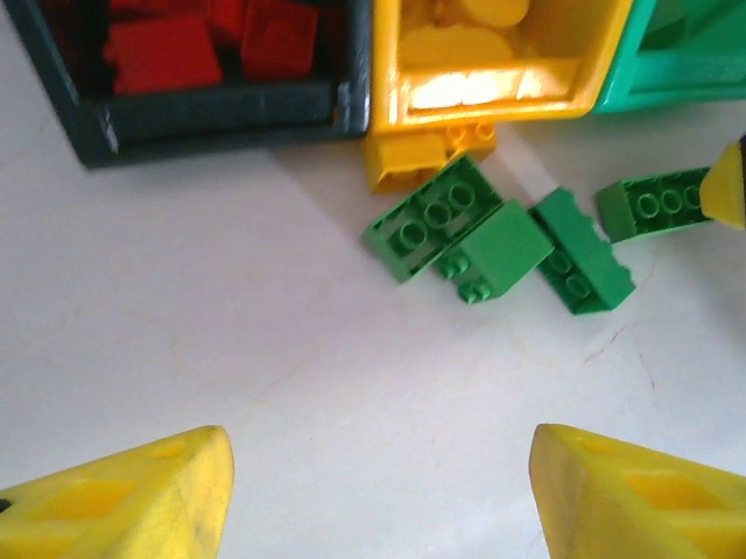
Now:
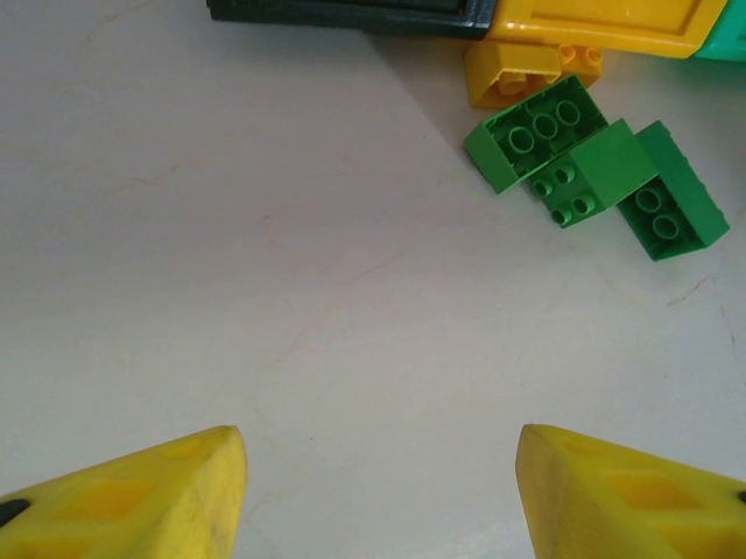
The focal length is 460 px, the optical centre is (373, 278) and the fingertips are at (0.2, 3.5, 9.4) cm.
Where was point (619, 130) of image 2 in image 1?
[510, 212]
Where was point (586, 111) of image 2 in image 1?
[481, 190]
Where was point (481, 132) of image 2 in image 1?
[372, 233]
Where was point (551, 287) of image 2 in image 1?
[463, 365]
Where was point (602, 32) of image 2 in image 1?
[486, 111]
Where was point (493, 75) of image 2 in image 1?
[380, 173]
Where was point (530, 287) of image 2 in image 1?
[442, 369]
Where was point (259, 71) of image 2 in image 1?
[151, 200]
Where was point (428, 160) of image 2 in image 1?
[329, 259]
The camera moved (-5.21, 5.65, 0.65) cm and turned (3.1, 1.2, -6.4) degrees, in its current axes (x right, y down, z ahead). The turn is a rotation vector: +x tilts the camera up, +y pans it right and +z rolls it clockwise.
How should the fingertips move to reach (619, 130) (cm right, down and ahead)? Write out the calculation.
Same point in image 1: (510, 212)
Lens distortion: small
Corrected for the turn = (510, 212) rotated by (-3.1, -1.2, 6.4) degrees = (504, 252)
Parallax in y = 252 - 130 = 122 px
Pixels from centre = 252 - 278 = -26 px
Depth = (focal length × move down - pixels from centre × move ahead) / parallax = (460 × 5.65 - (-26) × 0.65) / 122 = (2599 - (-16.9)) / 122 = 2615.9 / 122 = 21.4 cm
Right of the camera = (x - centre x) × depth / focal length = (619 - 373) × 21.4 / 460 = 11.4 cm
Down from the camera = (y - centre y) × depth / focal length = (130 - 278) × 21.4 / 460 = -6.9 cm
From the fingertips = (right, down, depth) - fingertips = (11.4, -6.9, 21.4) - (0.2, 3.5, 9.4) = (11.2, -10.4, 12.0) cm
Between the fingers? no
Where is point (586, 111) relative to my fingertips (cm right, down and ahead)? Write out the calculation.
Same point in image 1: (481, 190)
Lens distortion: small
Corrected for the turn = (481, 190) rotated by (-3.1, -1.2, 6.4) degrees = (478, 228)
Parallax in y = 228 - 111 = 117 px
Pixels from centre = 228 - 278 = -50 px
Depth = (focal length × move down - pixels from centre × move ahead) / parallax = (460 × 5.65 - (-50) × 0.65) / 117 = (2599 - (-32.5)) / 117 = 2631.5 / 117 = 22.5 cm
Right of the camera ≈ 10.6 cm
Down from the camera ≈ -8.3 cm
From the fingertips = (right, down, depth) - fingertips = (10.6, -8.3, 22.5) - (0.2, 3.5, 9.4) = (10.4, -11.8, 13.1) cm
Between the fingers? no
